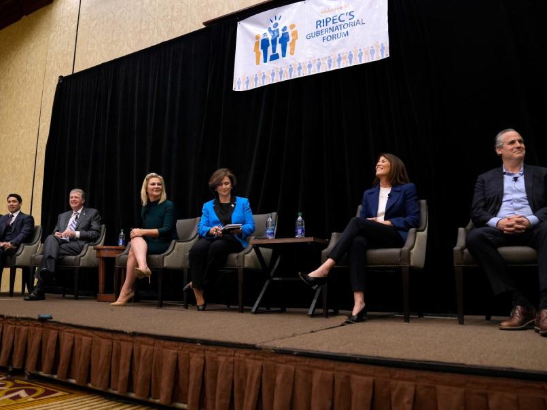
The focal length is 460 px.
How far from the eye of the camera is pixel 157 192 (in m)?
4.11

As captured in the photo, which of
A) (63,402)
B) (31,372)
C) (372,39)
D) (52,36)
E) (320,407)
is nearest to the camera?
(320,407)

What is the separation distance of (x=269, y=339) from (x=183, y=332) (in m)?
0.41

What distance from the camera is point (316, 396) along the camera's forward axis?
4.89 feet

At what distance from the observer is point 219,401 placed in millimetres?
1672

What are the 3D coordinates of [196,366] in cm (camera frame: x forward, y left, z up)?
(179, 30, -63)

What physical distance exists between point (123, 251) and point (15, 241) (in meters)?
1.34

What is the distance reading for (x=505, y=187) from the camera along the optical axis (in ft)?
8.89

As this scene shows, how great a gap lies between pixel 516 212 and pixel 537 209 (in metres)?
0.10

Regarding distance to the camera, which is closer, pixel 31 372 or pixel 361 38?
pixel 31 372

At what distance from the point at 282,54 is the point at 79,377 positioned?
10.4ft

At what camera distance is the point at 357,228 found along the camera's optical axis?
280 cm

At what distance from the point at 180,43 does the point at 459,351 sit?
182 inches

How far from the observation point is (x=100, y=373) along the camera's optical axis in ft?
6.89

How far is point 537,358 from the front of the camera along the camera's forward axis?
1426 millimetres

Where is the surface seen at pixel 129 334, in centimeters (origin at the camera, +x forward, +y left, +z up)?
(206, 65, -58)

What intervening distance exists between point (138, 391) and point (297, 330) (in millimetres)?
767

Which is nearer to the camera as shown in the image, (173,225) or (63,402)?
(63,402)

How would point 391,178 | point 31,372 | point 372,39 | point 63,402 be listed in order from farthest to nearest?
point 372,39 > point 391,178 > point 31,372 > point 63,402

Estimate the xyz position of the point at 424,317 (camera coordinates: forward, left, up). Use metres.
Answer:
(3.12, -1.01, -0.75)

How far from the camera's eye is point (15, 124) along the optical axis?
6955mm

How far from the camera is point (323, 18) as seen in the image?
13.3 ft

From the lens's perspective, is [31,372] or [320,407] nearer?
[320,407]
